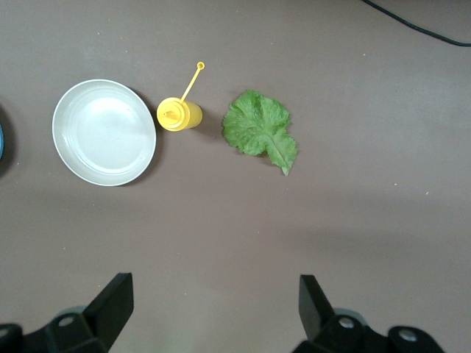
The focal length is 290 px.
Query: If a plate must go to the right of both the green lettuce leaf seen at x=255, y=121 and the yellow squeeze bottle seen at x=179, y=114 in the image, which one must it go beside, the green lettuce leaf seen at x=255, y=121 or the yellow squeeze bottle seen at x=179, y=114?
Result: the green lettuce leaf
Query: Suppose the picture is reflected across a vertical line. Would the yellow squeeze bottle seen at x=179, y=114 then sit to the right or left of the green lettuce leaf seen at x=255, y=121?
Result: right
